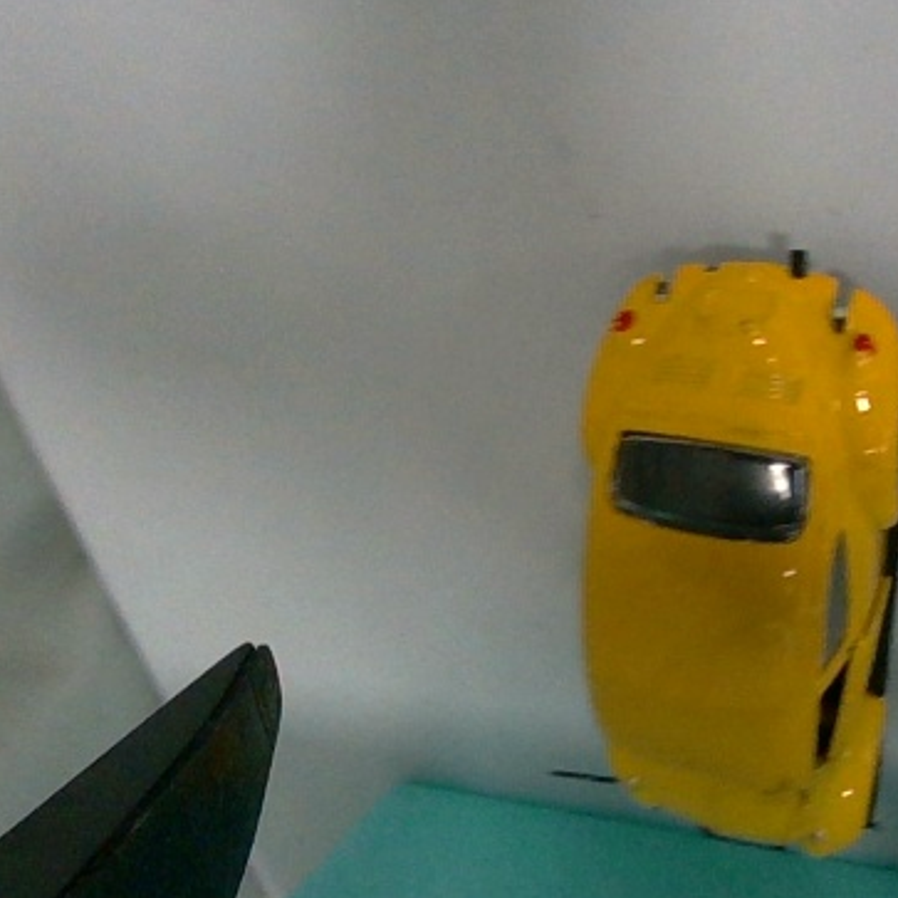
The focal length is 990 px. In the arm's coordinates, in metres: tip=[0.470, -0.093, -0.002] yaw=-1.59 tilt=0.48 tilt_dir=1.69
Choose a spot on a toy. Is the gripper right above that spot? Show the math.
Toy: pixel (745, 555)
Spot straight below the gripper: (748, 503)
Error right in the picture ≈ 0.001 m
Error up in the picture ≈ -0.007 m
Picture right, in the arm's axes = (cos(yaw), sin(yaw)) = (cos(-1.59), sin(-1.59)) = (-0.019, -1.000)
Picture up, in the arm's axes = (-sin(yaw), cos(yaw)) = (1.000, -0.019)
Move = error right * picture right + error up * picture up = 0.001 * (-0.019, -1.000) + (-0.007) * (1.000, -0.019) = (-0.007, -0.001) m
Target = tip + move = (0.470, -0.093) + (-0.007, -0.001) = (0.463, -0.094) m
Length of the move = sqrt((-0.007)^2 + (-0.001)^2) = 0.007 m
Lined up (within 0.02 m)? 0.007 < 0.02, so yes
